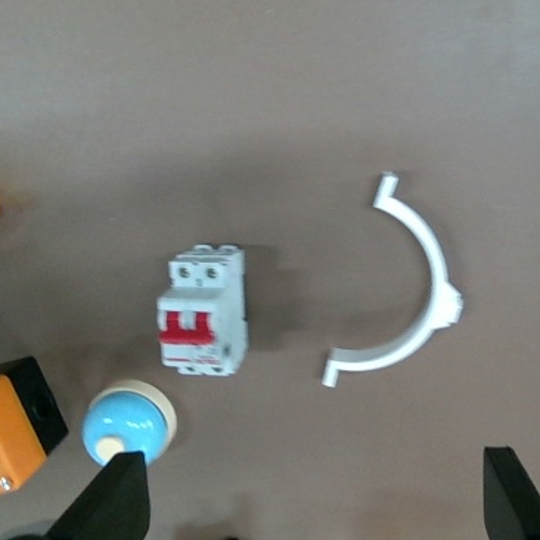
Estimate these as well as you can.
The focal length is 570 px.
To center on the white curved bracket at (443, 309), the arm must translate right.
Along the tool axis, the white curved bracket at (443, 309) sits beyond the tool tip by 21 centimeters.
